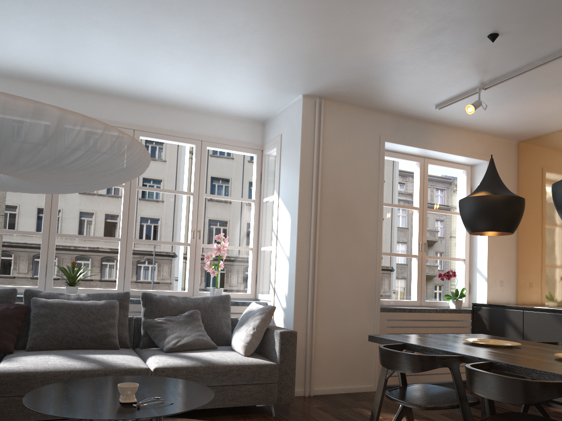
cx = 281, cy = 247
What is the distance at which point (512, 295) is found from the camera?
557 centimetres

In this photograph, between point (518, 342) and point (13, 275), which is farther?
point (13, 275)

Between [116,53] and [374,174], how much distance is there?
258 cm

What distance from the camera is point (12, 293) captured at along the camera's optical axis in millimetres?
3821

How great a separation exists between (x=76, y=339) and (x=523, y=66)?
13.3 feet

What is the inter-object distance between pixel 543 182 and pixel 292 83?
10.2ft

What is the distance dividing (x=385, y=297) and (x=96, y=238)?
4884 centimetres

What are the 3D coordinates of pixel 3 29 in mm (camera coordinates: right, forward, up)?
(-2045, 3570, 1599)

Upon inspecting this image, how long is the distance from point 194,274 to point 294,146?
5.45 feet

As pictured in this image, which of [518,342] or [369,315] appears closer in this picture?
[518,342]

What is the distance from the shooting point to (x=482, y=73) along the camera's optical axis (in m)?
3.94

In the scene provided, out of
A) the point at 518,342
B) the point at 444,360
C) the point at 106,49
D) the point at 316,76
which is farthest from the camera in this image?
the point at 316,76

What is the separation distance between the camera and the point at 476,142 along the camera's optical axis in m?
5.45

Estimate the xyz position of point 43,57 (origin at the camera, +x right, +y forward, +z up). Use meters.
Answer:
(-1.96, 4.00, 1.56)

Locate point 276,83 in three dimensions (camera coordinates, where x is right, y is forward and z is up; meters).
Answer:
(-0.04, 4.33, 1.46)

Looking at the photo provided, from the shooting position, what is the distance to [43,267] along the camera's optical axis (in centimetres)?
444

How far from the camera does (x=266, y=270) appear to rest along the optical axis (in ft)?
98.3

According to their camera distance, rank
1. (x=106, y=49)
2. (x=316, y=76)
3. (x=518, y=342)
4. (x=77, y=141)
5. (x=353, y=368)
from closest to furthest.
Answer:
(x=77, y=141), (x=518, y=342), (x=106, y=49), (x=316, y=76), (x=353, y=368)

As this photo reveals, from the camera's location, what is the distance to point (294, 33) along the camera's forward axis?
344 cm

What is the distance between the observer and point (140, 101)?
4.87 metres

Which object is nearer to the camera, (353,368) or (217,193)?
(353,368)

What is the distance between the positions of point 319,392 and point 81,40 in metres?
3.55

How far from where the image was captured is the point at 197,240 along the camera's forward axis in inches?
199
